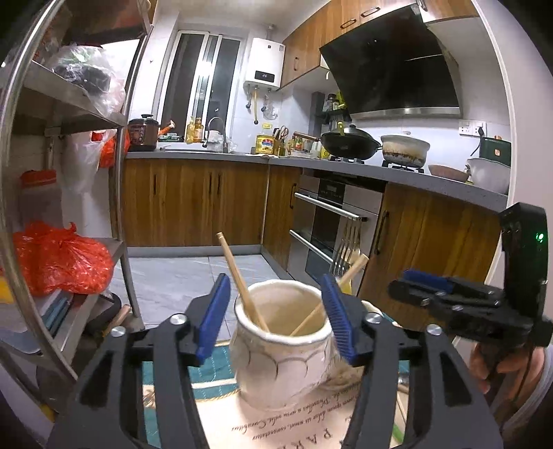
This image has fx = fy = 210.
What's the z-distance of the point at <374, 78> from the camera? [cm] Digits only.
96
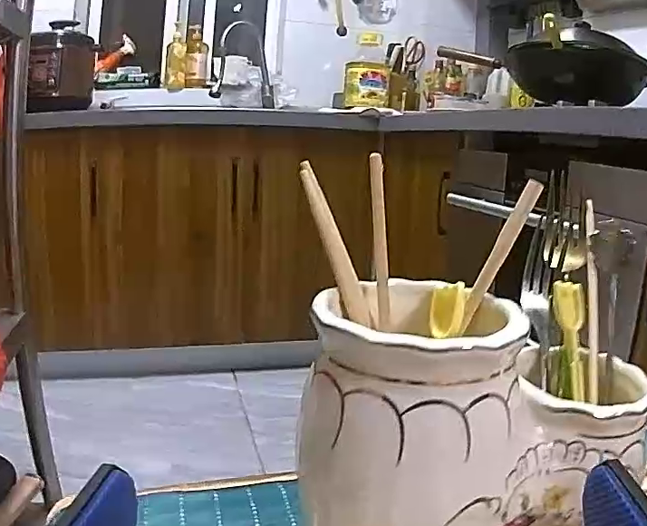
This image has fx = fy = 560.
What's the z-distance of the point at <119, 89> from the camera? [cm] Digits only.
191
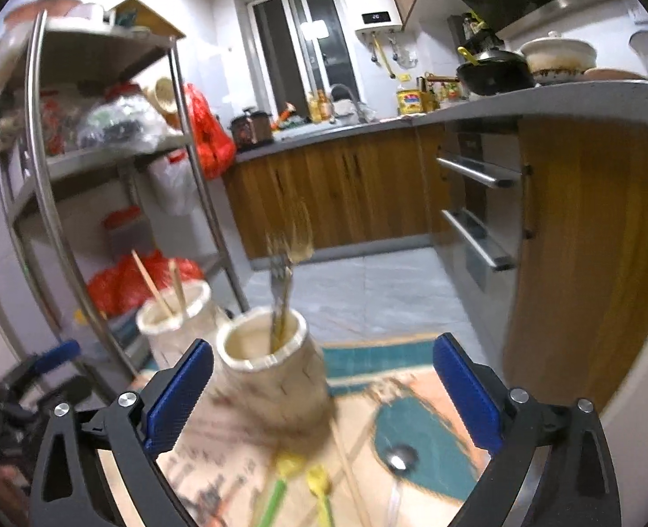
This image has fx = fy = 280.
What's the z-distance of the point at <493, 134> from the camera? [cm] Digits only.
49
